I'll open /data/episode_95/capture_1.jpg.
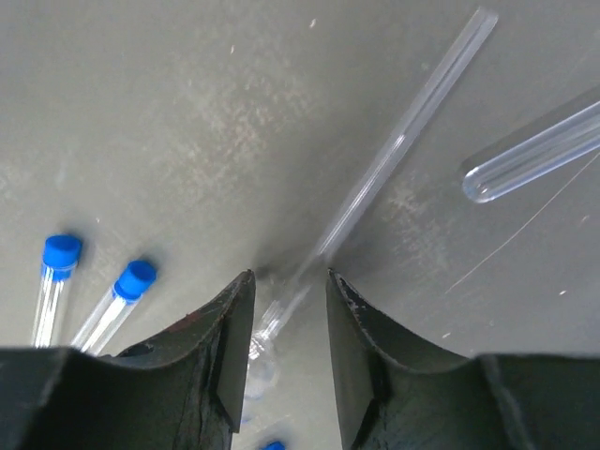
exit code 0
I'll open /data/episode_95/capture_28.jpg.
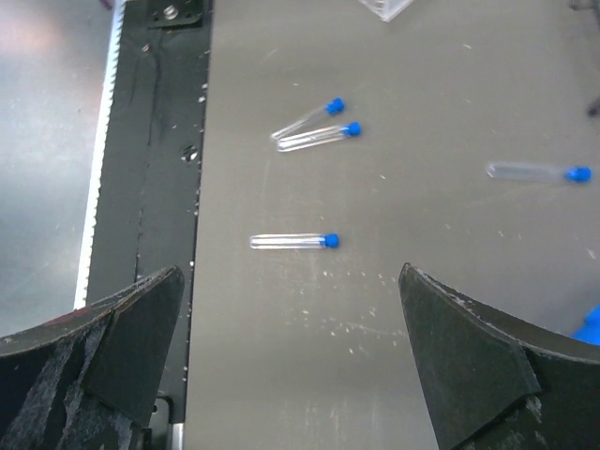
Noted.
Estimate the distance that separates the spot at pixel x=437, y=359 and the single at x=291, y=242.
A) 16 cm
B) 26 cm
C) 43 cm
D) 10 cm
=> B
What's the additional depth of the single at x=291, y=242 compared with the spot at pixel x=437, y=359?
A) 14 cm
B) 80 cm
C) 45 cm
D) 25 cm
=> D
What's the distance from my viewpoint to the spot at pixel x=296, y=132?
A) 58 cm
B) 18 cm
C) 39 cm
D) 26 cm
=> C
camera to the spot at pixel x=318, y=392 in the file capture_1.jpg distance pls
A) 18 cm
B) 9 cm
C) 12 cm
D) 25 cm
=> A
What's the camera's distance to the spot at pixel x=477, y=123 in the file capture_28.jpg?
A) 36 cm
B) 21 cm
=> A
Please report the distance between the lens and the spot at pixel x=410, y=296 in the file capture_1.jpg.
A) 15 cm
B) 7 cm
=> A
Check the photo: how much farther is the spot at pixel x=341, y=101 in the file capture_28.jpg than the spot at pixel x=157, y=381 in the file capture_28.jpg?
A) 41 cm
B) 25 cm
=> B
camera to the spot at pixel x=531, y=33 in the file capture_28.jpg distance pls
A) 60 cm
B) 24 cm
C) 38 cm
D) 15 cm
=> C
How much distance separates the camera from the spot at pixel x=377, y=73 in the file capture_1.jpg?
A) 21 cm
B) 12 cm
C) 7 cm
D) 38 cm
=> B
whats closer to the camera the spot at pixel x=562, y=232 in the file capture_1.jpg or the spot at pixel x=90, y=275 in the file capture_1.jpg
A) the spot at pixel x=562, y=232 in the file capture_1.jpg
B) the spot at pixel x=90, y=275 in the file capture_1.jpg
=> A
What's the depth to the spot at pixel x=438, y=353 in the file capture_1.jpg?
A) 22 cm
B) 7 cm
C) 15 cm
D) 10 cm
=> B
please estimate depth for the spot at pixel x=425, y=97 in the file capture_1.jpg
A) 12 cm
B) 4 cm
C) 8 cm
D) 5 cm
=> A
